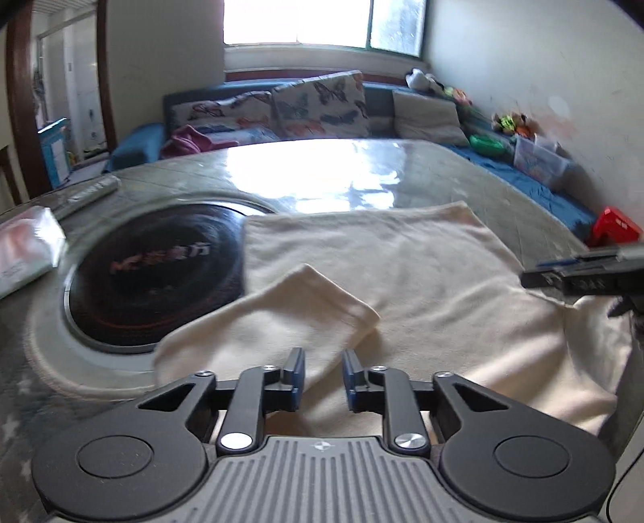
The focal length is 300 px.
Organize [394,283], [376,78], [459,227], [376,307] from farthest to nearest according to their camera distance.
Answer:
[376,78] > [459,227] > [394,283] > [376,307]

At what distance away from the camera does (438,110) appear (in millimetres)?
1874

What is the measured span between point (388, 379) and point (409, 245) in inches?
8.66

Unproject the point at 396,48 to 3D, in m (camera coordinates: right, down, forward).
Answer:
(0.735, -2.413, 2.283)

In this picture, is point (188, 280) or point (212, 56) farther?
point (212, 56)

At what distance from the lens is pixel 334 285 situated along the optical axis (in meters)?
0.219

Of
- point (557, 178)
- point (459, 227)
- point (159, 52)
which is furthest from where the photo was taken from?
point (557, 178)

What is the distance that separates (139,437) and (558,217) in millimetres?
1730

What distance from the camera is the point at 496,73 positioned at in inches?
67.02

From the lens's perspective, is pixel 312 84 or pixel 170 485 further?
pixel 312 84

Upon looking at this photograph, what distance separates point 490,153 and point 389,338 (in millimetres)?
2129

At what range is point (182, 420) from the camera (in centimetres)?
6.3

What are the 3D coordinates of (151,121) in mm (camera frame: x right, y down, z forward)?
(-1094, -1024, 1448)

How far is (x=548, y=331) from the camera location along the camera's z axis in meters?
0.202

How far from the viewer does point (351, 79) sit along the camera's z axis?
1.622 meters

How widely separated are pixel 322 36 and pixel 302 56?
37.3cm

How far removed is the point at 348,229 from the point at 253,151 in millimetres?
327

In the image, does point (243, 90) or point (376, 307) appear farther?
point (243, 90)

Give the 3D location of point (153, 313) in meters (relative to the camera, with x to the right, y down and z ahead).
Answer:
(-0.142, 0.025, 0.219)

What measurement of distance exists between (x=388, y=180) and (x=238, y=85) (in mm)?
1615

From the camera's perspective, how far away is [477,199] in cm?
42.4

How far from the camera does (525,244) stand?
13.15 inches

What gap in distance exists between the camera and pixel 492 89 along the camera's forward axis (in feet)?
5.993
